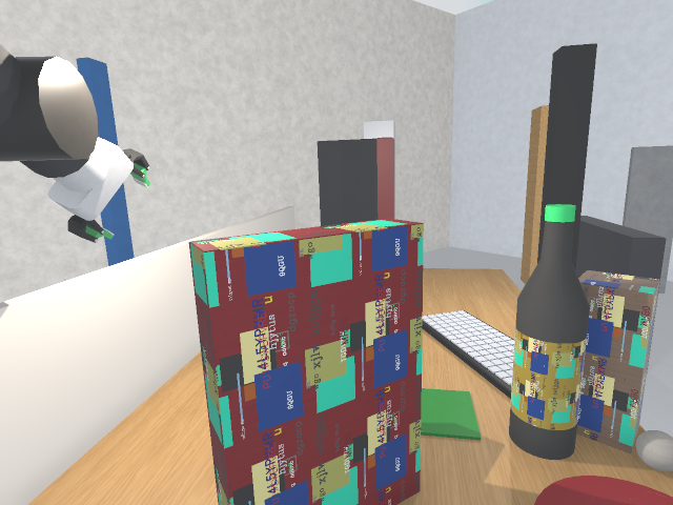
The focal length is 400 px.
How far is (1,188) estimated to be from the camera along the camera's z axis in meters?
2.135

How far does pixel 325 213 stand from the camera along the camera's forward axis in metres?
2.222

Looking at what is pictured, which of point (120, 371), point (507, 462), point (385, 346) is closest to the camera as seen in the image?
point (385, 346)

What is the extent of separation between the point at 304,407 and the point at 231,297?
121 mm

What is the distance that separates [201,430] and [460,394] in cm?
38.5

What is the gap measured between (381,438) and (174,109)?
8.954 ft

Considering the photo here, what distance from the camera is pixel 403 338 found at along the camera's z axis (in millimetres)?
384

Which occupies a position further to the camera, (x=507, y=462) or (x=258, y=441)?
(x=507, y=462)

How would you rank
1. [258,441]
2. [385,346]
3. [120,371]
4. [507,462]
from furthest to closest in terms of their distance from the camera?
[120,371] > [507,462] > [385,346] > [258,441]

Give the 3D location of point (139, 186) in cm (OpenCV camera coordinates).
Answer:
(-127.1, -42.4, 255.0)

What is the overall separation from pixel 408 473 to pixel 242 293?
283 mm

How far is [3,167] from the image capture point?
212.8 centimetres

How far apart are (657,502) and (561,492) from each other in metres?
0.090

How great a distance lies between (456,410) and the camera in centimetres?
56.9

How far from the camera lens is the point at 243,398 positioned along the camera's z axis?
0.306 metres

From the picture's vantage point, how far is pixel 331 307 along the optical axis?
13.18 inches

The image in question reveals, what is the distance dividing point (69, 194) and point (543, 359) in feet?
2.031

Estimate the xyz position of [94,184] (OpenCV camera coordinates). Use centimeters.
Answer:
(-31.2, -8.7, 50.9)

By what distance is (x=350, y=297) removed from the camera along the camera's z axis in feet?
1.126

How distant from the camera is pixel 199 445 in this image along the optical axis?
1.709ft

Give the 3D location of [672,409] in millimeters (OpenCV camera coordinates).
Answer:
(1296, 606, 1526)

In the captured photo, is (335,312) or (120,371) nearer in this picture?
(335,312)

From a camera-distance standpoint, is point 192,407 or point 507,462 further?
point 192,407
